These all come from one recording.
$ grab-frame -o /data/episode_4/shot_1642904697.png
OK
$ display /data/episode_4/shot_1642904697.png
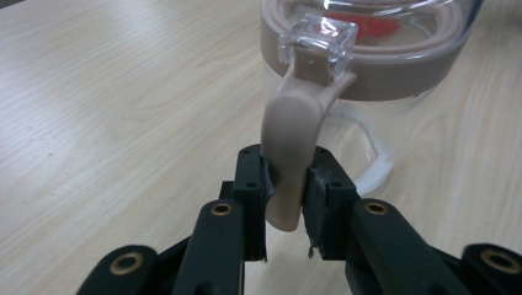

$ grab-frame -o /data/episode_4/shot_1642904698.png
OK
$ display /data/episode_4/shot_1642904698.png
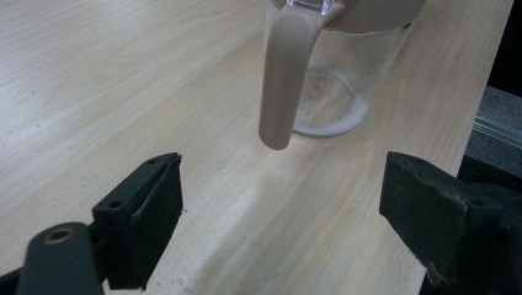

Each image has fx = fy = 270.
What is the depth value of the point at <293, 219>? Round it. about 6 in
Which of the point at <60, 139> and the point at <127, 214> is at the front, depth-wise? the point at <127, 214>
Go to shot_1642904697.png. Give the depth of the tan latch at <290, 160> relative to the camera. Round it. about 4 in
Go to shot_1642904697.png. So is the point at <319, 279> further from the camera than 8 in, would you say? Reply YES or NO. NO
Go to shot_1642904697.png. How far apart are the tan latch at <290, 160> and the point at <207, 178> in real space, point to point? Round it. about 4 in
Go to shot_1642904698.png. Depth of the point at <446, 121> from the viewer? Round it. about 8 in
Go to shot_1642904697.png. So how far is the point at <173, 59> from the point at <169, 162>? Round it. about 5 in
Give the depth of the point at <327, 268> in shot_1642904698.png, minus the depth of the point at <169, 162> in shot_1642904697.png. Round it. -2 in
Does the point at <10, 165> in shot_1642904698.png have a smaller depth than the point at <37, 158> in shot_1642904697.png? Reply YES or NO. YES
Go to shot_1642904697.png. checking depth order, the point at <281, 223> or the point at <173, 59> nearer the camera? the point at <281, 223>
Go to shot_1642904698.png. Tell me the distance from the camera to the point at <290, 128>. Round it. about 5 in
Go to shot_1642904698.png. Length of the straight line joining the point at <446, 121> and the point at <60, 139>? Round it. about 11 in
